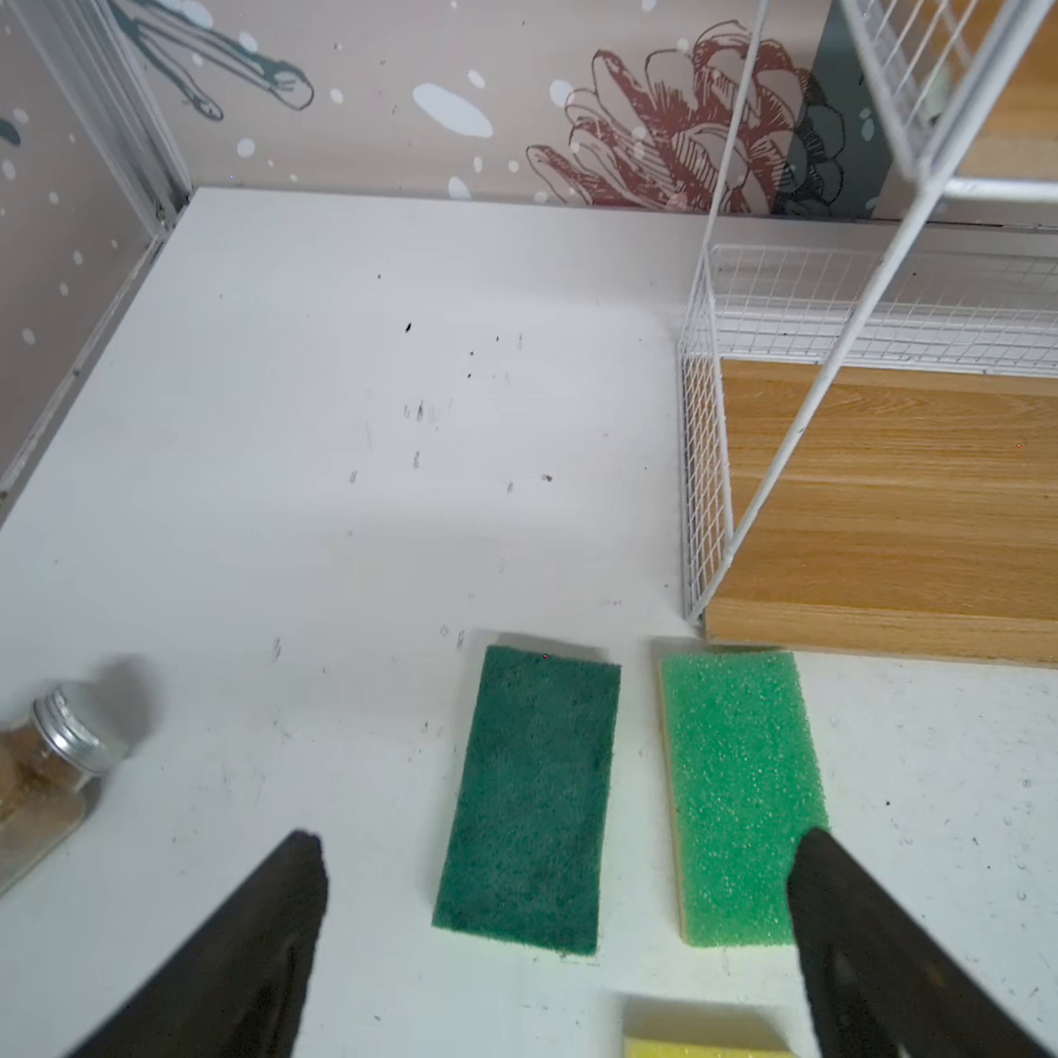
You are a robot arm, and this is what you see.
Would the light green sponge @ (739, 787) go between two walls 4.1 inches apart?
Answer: yes
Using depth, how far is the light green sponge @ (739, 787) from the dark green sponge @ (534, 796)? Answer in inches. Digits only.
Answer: 3.7
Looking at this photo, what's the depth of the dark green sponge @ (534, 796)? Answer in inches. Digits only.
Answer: 10.5
